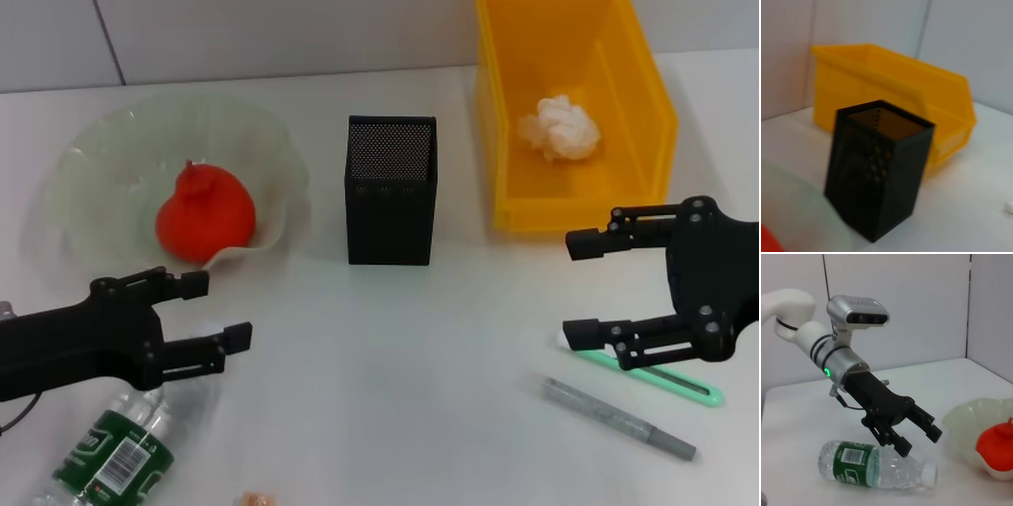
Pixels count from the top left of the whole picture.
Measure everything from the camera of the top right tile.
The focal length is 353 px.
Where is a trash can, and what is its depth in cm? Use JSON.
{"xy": [886, 89], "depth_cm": 43.9}
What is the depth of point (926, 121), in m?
0.351
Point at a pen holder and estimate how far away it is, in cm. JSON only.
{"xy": [876, 170], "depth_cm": 31.0}
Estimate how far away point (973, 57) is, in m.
0.831
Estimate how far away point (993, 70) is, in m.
0.817
